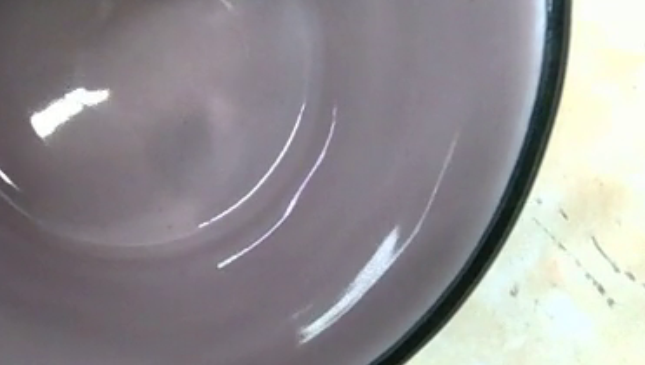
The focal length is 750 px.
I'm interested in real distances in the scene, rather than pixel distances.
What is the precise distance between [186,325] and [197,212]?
0.121 feet

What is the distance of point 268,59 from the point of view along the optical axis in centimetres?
14.3

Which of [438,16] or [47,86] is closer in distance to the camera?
[438,16]

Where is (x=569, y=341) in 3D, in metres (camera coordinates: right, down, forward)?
(0.053, 0.036, 0.180)

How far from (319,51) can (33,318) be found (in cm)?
6.9

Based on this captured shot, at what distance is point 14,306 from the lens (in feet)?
0.341

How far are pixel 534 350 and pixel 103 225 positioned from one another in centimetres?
10.1

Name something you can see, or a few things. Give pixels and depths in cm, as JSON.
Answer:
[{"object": "grey-purple mug", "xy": [119, 108], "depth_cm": 14.0}]

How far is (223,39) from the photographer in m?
0.144

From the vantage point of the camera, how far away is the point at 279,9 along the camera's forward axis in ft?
0.465

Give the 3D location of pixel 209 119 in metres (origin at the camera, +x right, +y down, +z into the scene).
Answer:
(-0.022, -0.012, 0.144)

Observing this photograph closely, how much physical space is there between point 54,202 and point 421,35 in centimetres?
7.1

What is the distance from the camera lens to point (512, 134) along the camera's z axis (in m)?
0.096

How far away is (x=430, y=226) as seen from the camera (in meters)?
0.100

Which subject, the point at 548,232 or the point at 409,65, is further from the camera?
the point at 548,232

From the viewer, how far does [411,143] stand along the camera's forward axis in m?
0.112

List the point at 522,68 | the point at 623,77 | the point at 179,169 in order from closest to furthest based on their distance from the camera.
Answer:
the point at 522,68
the point at 179,169
the point at 623,77

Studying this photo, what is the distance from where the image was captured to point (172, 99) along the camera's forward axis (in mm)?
143
